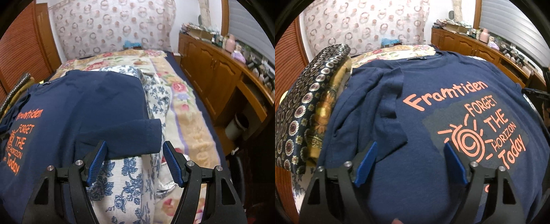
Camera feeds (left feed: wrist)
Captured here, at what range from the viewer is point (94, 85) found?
0.21 meters

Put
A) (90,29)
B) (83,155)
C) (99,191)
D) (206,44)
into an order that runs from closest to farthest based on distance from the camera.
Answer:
1. (99,191)
2. (83,155)
3. (206,44)
4. (90,29)

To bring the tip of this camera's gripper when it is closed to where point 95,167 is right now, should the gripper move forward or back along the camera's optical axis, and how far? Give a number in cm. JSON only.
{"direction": "back", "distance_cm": 5.5}

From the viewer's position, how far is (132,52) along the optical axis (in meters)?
1.12

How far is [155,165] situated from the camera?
19.6cm

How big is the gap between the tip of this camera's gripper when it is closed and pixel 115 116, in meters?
0.05

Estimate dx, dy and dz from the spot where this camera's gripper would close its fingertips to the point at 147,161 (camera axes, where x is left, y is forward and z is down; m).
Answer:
(-0.017, 0.012, 0.031)

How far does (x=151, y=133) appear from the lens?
13.2cm

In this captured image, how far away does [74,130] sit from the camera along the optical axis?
0.14 meters

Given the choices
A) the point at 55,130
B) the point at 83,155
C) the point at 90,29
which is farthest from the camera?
the point at 90,29

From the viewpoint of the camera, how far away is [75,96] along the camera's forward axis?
200mm

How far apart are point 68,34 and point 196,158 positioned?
2508mm

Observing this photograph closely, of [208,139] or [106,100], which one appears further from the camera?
[208,139]

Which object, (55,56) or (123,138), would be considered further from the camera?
(55,56)

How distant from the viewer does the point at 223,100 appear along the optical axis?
2.499ft

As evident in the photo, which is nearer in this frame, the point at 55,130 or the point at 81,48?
the point at 55,130

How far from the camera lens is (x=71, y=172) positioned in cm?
5.8

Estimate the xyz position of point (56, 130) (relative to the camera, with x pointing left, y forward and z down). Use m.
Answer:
(0.135, 0.144, 0.028)

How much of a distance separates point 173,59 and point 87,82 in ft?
3.60

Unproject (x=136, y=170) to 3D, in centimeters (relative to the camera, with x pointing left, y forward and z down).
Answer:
(-0.2, 10.8, 6.4)

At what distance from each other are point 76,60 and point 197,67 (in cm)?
166.6

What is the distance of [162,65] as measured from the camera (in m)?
0.87

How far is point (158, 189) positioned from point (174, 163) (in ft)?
0.85

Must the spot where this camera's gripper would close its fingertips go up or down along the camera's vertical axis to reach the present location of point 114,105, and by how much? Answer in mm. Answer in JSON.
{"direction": "up", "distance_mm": 51}

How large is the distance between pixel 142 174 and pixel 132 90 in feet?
0.48

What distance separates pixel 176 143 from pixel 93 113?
0.34m

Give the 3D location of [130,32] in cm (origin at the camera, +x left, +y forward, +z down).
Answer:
(6.6, 146.3, -145.4)
